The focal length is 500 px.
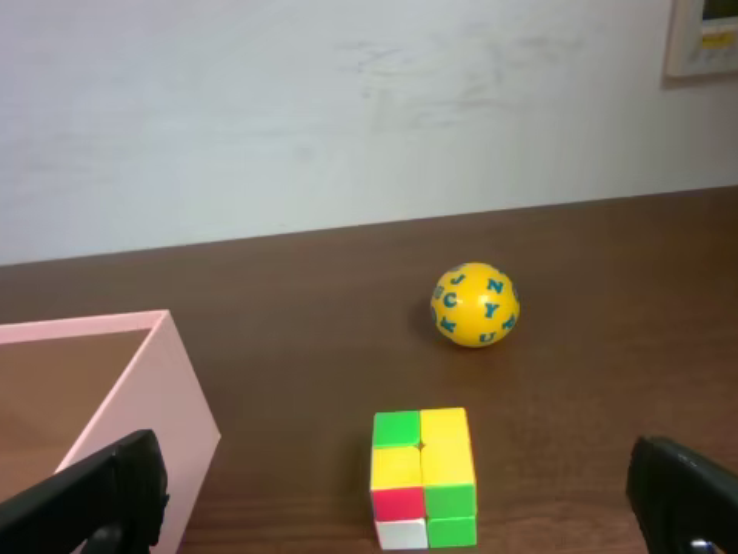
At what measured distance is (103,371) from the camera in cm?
31.3

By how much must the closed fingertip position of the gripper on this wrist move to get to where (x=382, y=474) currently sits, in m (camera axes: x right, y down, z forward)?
(0.000, 0.059, 0.141)

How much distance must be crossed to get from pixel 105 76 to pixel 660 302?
0.598 meters

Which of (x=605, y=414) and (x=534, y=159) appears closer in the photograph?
(x=605, y=414)

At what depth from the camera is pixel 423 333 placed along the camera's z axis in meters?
0.416

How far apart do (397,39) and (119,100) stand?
1.023ft

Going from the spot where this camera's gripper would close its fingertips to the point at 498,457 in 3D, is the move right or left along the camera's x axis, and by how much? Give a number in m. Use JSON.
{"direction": "right", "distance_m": 0.072}

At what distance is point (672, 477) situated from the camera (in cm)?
7.8

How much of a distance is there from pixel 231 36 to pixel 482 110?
11.06 inches

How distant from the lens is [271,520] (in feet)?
0.924

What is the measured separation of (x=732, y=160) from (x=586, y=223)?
8.62 inches

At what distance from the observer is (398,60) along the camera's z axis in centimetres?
53.6

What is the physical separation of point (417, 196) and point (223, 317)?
274mm

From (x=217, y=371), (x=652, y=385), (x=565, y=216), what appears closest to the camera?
(x=652, y=385)

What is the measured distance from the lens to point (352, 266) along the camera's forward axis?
537mm

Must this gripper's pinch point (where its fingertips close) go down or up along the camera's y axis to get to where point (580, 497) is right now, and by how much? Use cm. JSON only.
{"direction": "down", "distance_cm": 8.6}

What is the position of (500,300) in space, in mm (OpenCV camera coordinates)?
(95, 17, 353)

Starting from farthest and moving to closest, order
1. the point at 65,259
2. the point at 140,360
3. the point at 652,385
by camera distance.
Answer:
the point at 65,259, the point at 652,385, the point at 140,360

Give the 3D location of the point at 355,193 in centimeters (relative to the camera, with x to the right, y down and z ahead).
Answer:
(-1.5, -10.2, 61.3)

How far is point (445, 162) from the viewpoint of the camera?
1.939ft

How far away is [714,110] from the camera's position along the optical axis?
554mm

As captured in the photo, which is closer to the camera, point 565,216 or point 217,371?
point 217,371

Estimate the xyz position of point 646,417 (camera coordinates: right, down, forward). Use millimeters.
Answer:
(177, 90, 304)

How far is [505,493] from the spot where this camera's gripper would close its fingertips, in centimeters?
21.1

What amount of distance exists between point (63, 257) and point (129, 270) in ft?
0.414

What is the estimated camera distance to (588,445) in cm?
29.4

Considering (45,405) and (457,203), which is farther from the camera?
(457,203)
